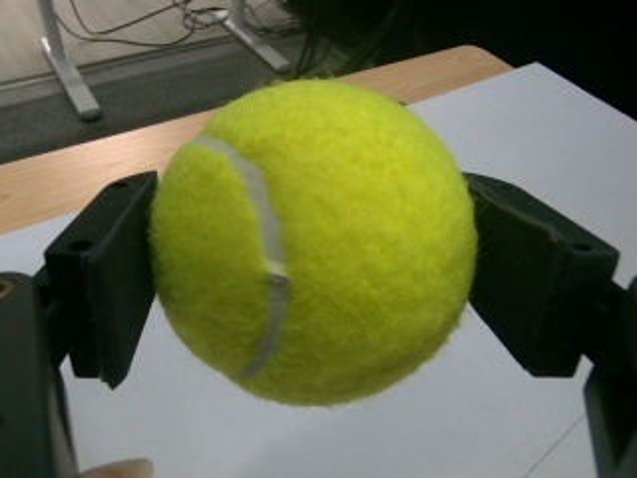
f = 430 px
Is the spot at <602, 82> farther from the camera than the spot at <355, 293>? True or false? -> true
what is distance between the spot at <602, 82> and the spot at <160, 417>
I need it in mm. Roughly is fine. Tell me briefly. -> ~1365 mm
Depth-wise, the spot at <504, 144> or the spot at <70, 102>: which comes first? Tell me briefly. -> I'd say the spot at <504, 144>.
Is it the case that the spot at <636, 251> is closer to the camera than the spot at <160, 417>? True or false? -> false
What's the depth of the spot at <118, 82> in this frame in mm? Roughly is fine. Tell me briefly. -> Estimated at 1570 mm.
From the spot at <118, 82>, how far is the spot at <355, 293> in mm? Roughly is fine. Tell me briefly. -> Looks like 1793 mm.
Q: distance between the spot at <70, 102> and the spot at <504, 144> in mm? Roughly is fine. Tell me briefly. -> About 1486 mm apart.
